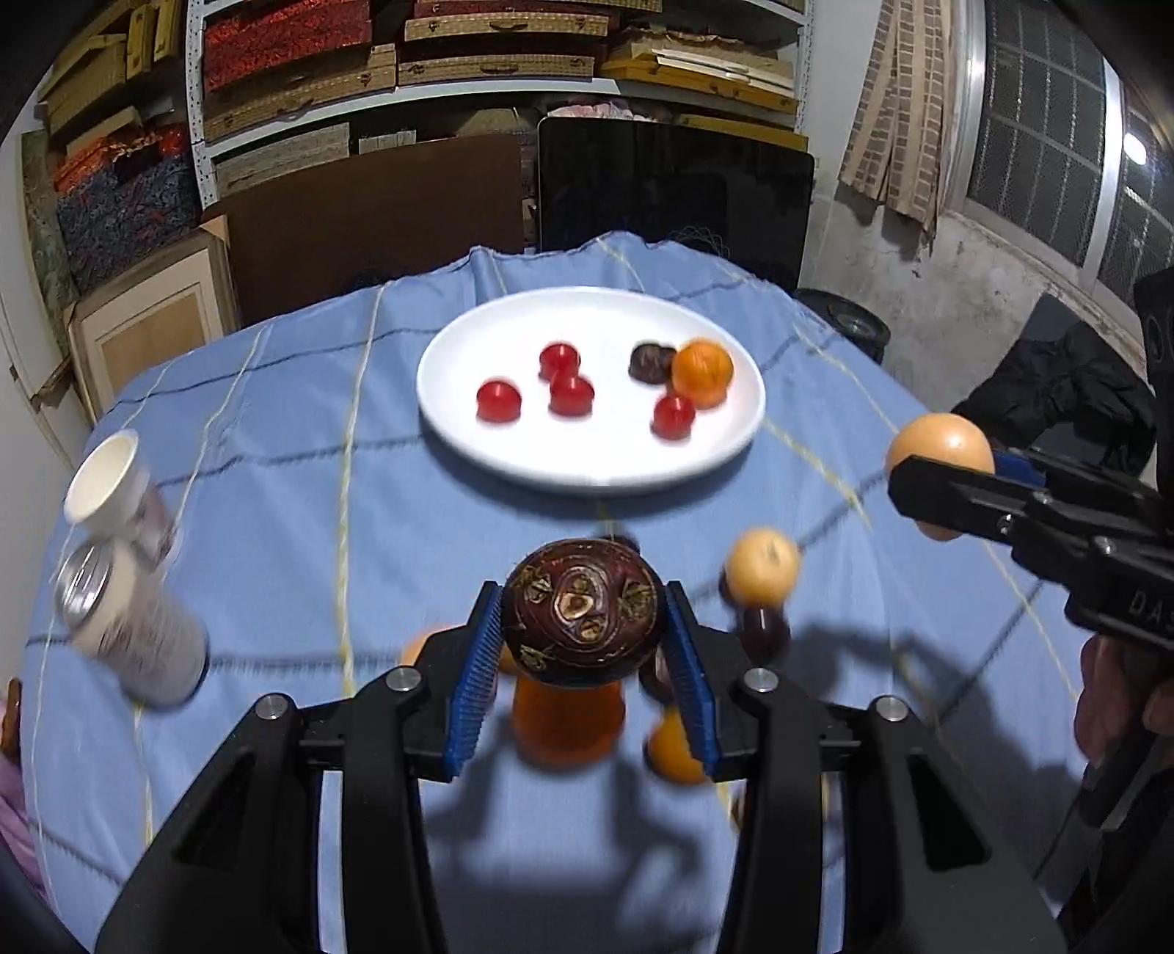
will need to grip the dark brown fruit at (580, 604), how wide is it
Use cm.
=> Around 4.0 cm, I'd say.
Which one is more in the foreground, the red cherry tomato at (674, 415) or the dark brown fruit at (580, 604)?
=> That would be the dark brown fruit.
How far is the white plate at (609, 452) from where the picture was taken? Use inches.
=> Looks like 11.8 in.
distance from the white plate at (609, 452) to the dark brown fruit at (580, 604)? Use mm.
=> Just about 202 mm.
